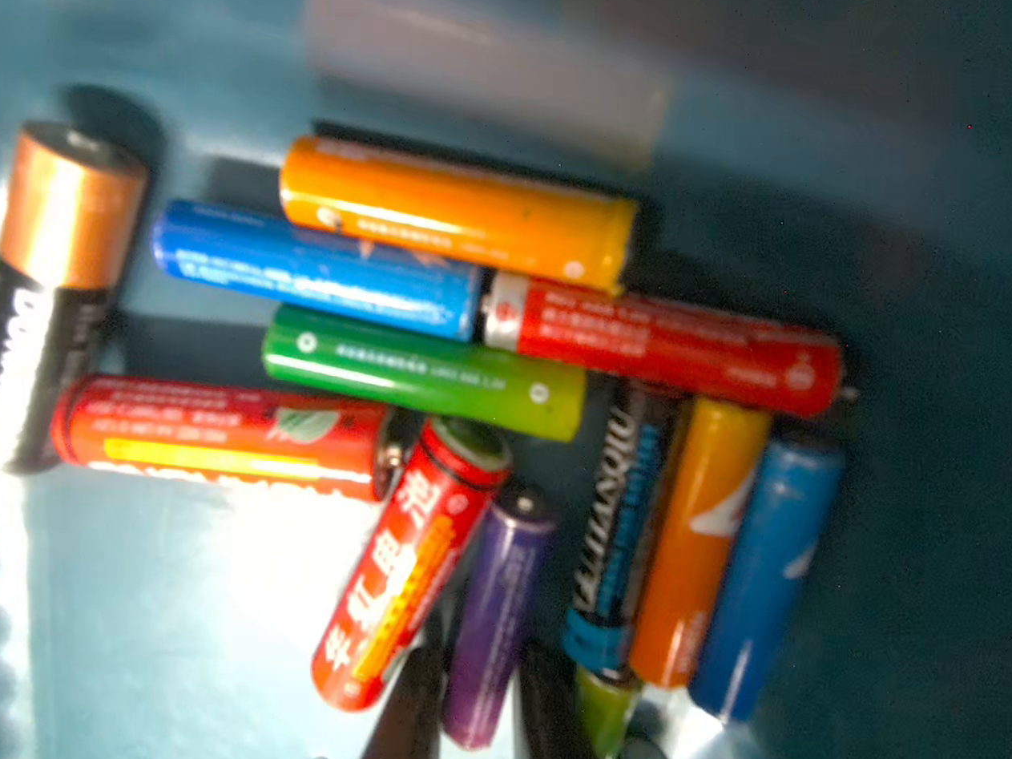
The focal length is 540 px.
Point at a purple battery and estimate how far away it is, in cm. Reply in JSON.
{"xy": [519, 524], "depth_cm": 7.4}
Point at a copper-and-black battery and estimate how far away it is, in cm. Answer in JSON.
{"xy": [75, 183], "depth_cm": 6.4}
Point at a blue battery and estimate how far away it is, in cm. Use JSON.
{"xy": [225, 247], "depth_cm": 6.5}
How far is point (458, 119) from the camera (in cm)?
6.8
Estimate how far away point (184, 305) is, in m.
0.079
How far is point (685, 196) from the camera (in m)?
0.067
